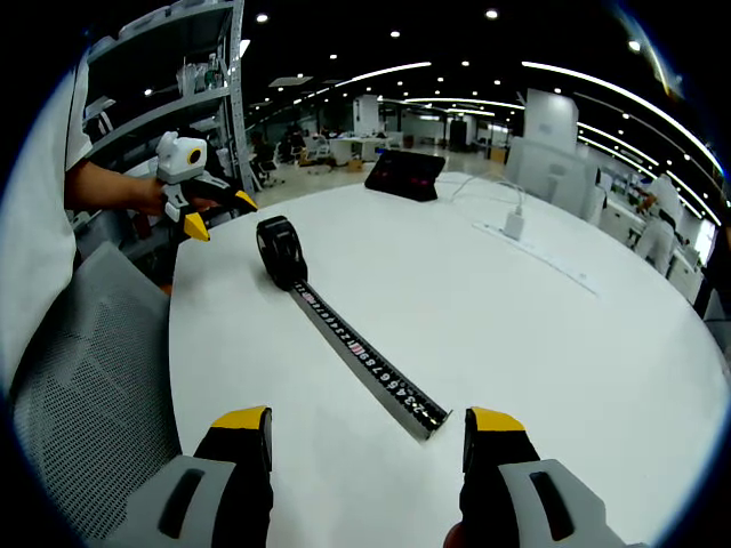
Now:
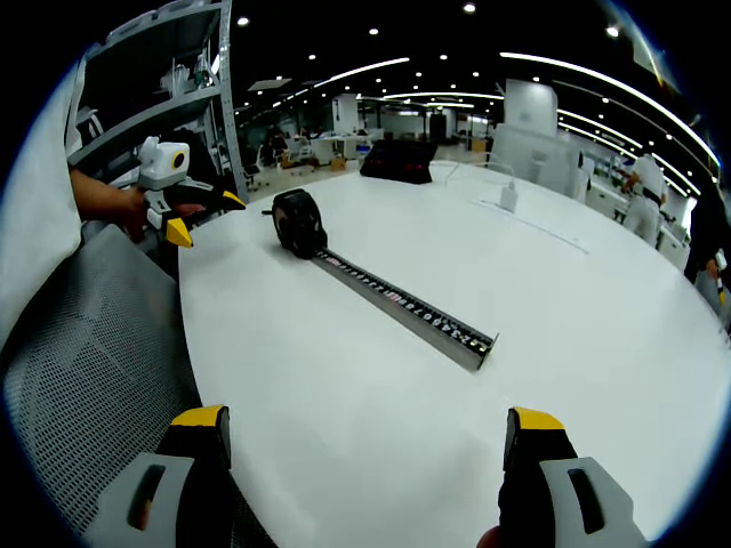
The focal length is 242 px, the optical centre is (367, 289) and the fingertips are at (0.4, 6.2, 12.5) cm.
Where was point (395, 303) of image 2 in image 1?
[356, 357]
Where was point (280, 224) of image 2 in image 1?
[261, 251]
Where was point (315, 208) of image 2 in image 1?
[295, 239]
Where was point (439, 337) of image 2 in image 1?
[392, 401]
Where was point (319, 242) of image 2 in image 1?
[299, 273]
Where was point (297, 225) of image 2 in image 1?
[275, 256]
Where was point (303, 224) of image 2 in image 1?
[280, 255]
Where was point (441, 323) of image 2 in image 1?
[397, 386]
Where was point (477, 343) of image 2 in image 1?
[429, 415]
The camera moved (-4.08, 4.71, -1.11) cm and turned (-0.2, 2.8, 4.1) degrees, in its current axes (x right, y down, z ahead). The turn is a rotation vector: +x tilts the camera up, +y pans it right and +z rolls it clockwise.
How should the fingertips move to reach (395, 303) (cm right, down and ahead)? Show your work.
In image 1: (356, 357)
Lens distortion: small
Without the rotation = (356, 357) rotated by (0.2, -2.8, -4.1) degrees = (349, 357)
Shift in y = 357 - 303 = 54 px
Pixels from centre = 357 - 289 = 68 px
Depth = (focal length * move down - pixels from centre * move ahead) / shift = (242 * 4.71 - 68 * (-1.11)) / 54 = (1139.82 - (-75.48)) / 54 = 1215.3 / 54 = 22.5 cm
Right of the camera = (x - centre x) * depth / focal length = (395 - 367) * 22.5 / 242 = 2.6 cm
Down from the camera = (y - centre y) * depth / focal length = (303 - 289) * 22.5 / 242 = 1.3 cm
Offset = (right, down, depth) - fingertips = (2.6, 1.3, 22.5) - (0.4, 6.2, 12.5) = (2.2, -4.9, 10.0) cm
Between the fingers? no
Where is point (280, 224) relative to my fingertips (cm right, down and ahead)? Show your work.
In image 1: (261, 251)
Lens distortion: small
Without the rotation = (261, 251) rotated by (0.2, -2.8, -4.1) degrees = (244, 258)
Shift in x = 244 - 280 = -36 px
Pixels from centre = 244 - 367 = -123 px
Depth = (focal length * move right - pixels from centre * move ahead) / shift = (242 * (-4.08) - (-123) * (-1.11)) / (-36) = (-987.36 - 136.53) / (-36) = -1123.89 / (-36) = 31.2 cm
Right of the camera ~ -12.1 cm
Down from the camera ~ -9.1 cm
Offset = (right, down, depth) - fingertips = (-12.1, -9.1, 31.2) - (0.4, 6.2, 12.5) = (-12.5, -15.3, 18.7) cm
Between the fingers? no
